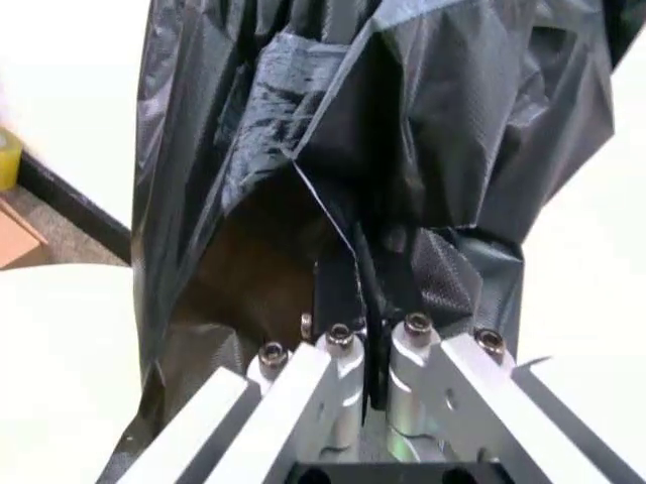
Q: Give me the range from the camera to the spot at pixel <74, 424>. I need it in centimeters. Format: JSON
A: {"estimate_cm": 21.1}
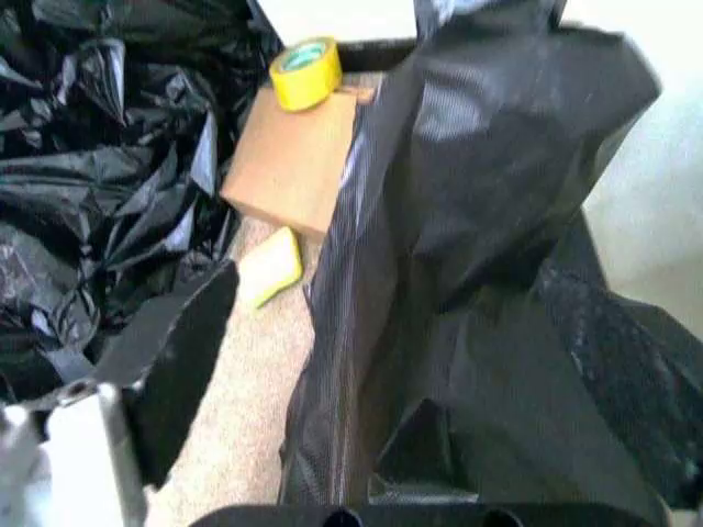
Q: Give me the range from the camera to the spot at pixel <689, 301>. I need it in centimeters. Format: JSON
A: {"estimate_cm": 27.7}
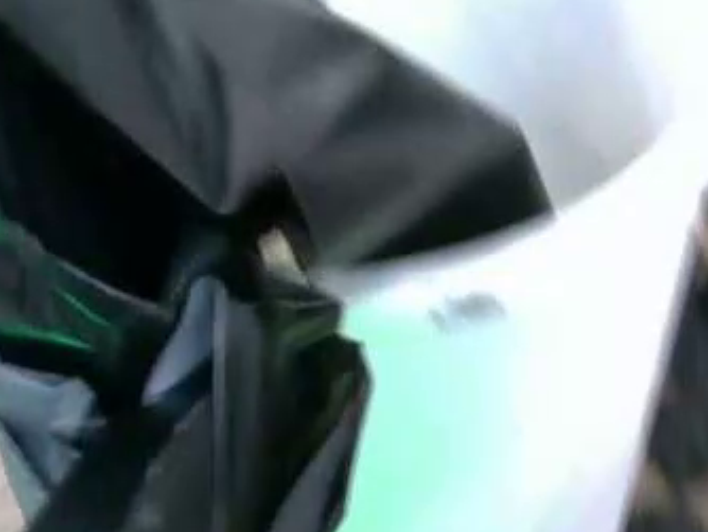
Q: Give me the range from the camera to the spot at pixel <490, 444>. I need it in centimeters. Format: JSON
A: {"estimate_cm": 20.7}
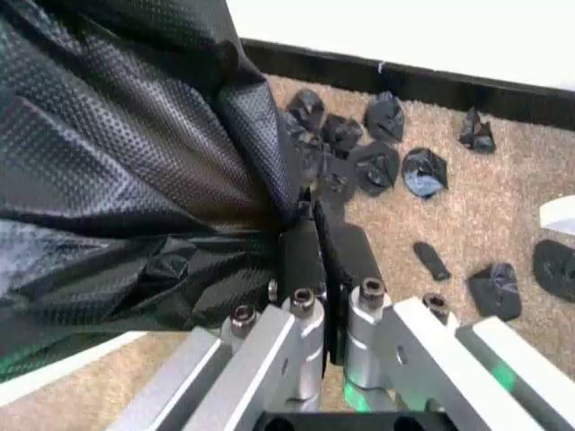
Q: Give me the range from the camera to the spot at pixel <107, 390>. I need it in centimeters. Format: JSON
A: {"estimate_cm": 39.0}
